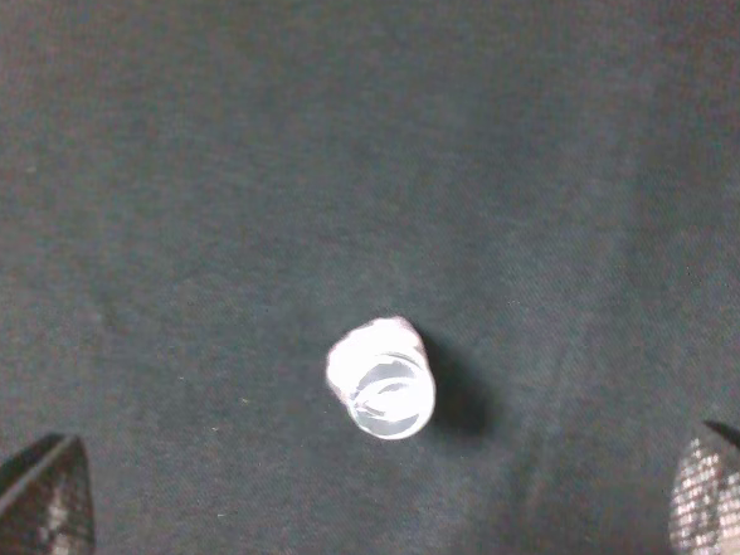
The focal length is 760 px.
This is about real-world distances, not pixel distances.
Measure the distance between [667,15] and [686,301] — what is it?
134 mm

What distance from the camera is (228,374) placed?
361mm

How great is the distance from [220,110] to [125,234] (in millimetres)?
72

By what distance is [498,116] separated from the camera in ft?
1.18

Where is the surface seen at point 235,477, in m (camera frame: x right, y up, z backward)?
(-0.064, -0.095, -0.365)

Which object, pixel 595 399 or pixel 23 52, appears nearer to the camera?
pixel 23 52

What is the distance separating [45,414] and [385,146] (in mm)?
201

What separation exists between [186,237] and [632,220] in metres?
0.21

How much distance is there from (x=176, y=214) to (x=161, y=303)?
0.04m

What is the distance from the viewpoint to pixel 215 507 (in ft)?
1.20

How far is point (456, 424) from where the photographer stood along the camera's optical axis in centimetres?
36.9

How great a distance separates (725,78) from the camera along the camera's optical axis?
364 millimetres

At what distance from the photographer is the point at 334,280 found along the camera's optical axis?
14.21 inches

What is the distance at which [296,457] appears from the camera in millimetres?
366

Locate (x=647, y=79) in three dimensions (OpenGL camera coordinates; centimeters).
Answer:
(12.9, 9.2, -36.2)

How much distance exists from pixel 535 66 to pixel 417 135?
0.207 ft

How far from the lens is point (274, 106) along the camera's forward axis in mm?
353

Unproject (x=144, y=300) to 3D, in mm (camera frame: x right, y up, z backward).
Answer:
(-105, -11, -356)

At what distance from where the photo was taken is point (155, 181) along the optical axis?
352 millimetres
